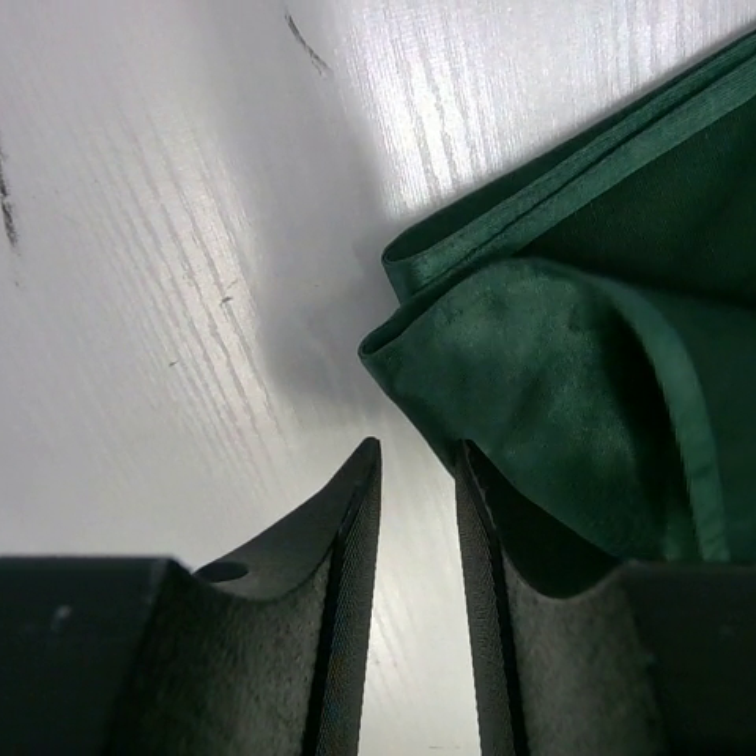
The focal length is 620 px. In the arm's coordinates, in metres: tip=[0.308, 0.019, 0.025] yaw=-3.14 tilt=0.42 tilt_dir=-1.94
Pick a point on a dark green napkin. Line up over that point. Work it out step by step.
Dark green napkin: at (671, 322)
Going straight down, the gripper lands at: (406, 422)
Error right in the image ≈ 0.070 m
Error up in the image ≈ 0.024 m
Image right, in the arm's axes = (cos(yaw), sin(yaw)) = (cos(-3.14), sin(-3.14)) = (-1.000, -0.002)
Image up, in the arm's axes = (-sin(yaw), cos(yaw)) = (0.002, -1.000)
Move = error right × image right + error up × image up = 0.070 × (-1.000, -0.002) + 0.024 × (0.002, -1.000) = (-0.070, -0.024) m
Target = tip + move = (0.308, 0.019) + (-0.070, -0.024) = (0.238, -0.005) m
Length of the move = √((-0.070)² + (-0.024)²) = 0.074 m
Lined up before moving (within 0.02 m)? 0.074 ≥ 0.02, so no
